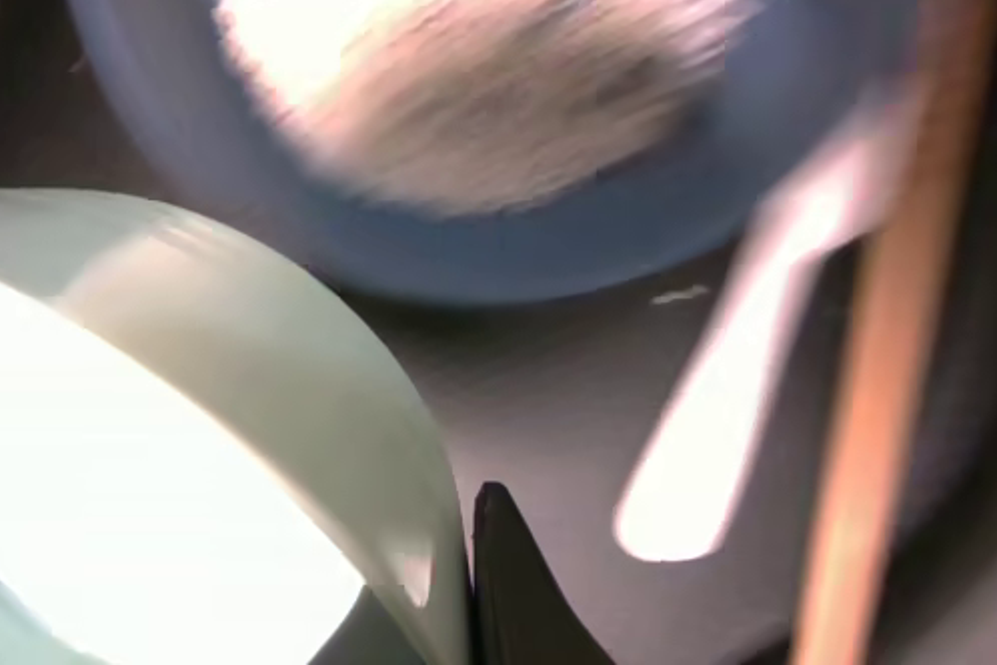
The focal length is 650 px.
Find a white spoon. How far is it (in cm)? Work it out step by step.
Position in the image: (821, 207)
Opposite edges: (650, 559), (875, 98)
Span in pixels = √((875 − 650)² + (559 − 98)²) = 513 px
Actual span ≈ 14.5 cm
Distance from the camera = focal length × actual span / span in pixels = 650 × 14.5 / 513 = 18.4 cm
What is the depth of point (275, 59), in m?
0.195
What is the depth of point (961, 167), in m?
0.171
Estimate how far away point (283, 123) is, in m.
0.198
